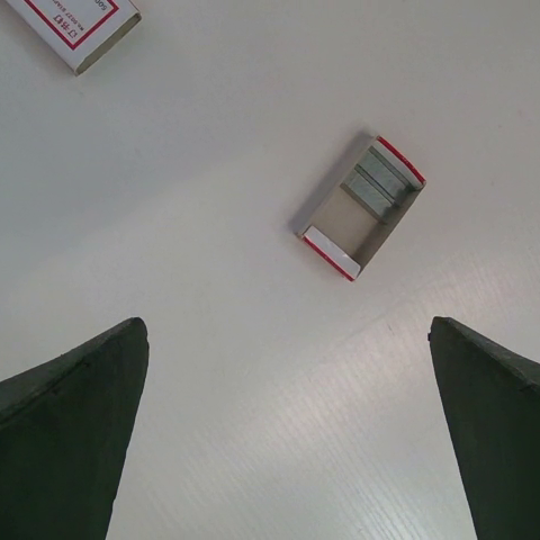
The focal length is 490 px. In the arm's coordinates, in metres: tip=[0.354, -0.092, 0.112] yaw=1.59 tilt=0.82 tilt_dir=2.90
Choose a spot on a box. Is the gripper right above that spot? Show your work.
Box: at (359, 213)
Spot straight below the gripper: (236, 288)
Gap right in the picture ≈ 0.066 m
Gap up in the picture ≈ 0.038 m
Picture right, in the arm's axes = (cos(yaw), sin(yaw)) = (cos(1.59), sin(1.59)) = (-0.019, 1.000)
Picture up, in the arm's axes = (-sin(yaw), cos(yaw)) = (-1.000, -0.019)
Move = gap right · picture right + gap up · picture up = 0.066 · (-0.019, 1.000) + 0.038 · (-1.000, -0.019) = (-0.039, 0.065) m
New position = tip + move = (0.354, -0.092) + (-0.039, 0.065) = (0.315, -0.027) m
Distance to move = √((-0.039)² + 0.065²) = 0.076 m
Lined up (within 0.02 m)? 0.076 ≥ 0.02, so no
